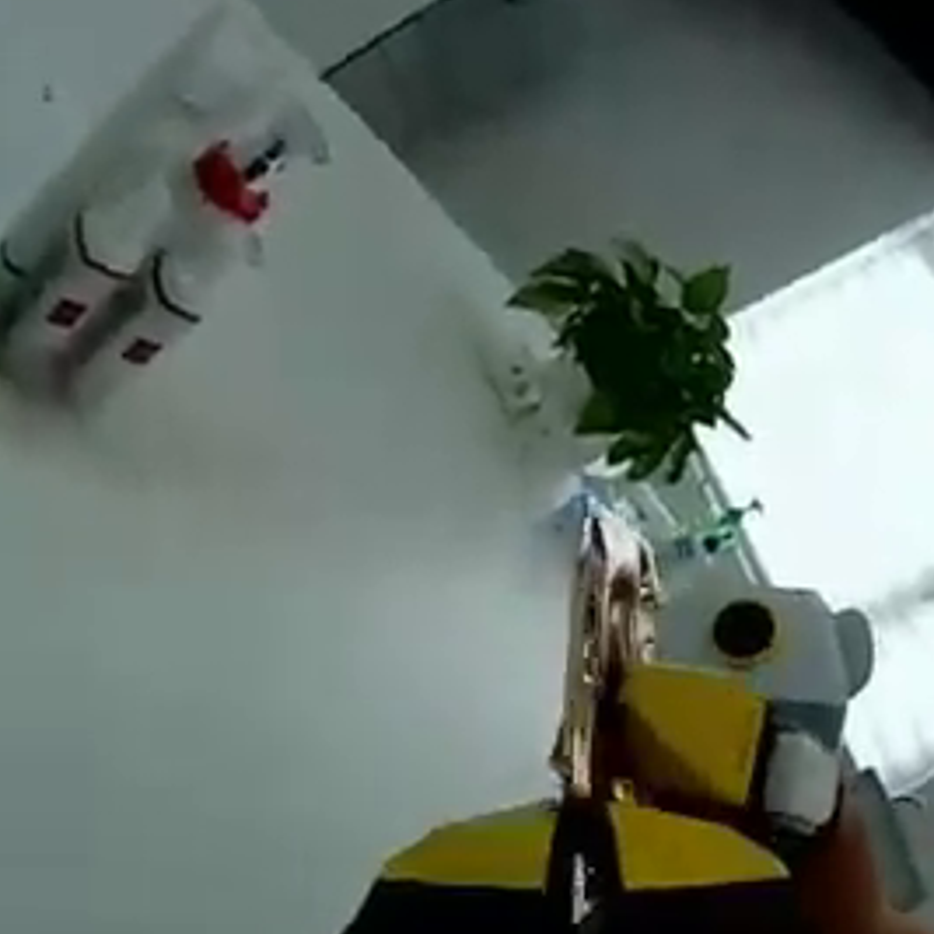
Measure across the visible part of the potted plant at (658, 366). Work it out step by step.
Actual span ~ 32.7 cm
Edges: (605, 259), (699, 446)
Span in the image = sqrt((699 - 605)**2 + (446 - 259)**2) = 209 px
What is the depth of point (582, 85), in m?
2.857
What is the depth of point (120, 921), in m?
0.186
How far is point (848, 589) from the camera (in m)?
2.290
